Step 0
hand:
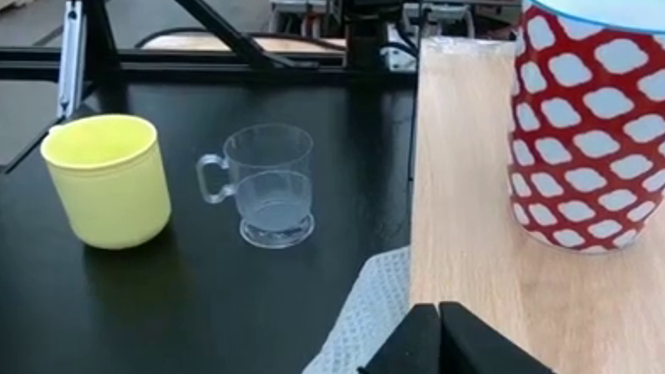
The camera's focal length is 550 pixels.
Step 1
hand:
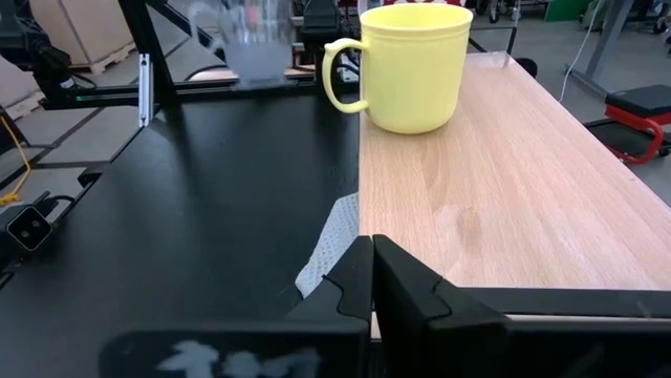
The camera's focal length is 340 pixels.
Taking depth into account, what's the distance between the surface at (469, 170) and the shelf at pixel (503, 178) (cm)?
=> The 3D distance between the surface at (469, 170) and the shelf at pixel (503, 178) comes to 2.4 centimetres.
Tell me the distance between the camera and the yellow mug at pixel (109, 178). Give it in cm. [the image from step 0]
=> The yellow mug at pixel (109, 178) lies at roughly 43.9 centimetres from the camera.
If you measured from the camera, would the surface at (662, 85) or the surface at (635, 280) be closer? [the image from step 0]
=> Of the surface at (662, 85) and the surface at (635, 280), the shallower in depth is the surface at (662, 85).
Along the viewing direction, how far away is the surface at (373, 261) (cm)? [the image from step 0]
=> The distance from the camera to the surface at (373, 261) comes out to 44.4 centimetres.
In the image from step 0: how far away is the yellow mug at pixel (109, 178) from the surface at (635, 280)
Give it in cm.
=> The surface at (635, 280) and the yellow mug at pixel (109, 178) sit about 37.5 centimetres from each other.
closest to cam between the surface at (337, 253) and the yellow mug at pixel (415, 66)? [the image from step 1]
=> Of the surface at (337, 253) and the yellow mug at pixel (415, 66), the lower depth value goes to the yellow mug at pixel (415, 66).
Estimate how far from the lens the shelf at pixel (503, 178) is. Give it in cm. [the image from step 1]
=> The camera is separated from the shelf at pixel (503, 178) by 24.2 centimetres.
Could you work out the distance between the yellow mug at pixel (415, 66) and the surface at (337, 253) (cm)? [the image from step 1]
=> The straight-line distance between the yellow mug at pixel (415, 66) and the surface at (337, 253) is 20.1 centimetres.
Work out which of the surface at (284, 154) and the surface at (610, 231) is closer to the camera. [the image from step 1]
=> Of the surface at (284, 154) and the surface at (610, 231), the one in front from the camera's view is the surface at (610, 231).
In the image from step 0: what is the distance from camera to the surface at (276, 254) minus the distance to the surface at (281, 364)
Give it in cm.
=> Seen from the camera, the surface at (276, 254) lies further off than the surface at (281, 364) by about 10.0 centimetres.
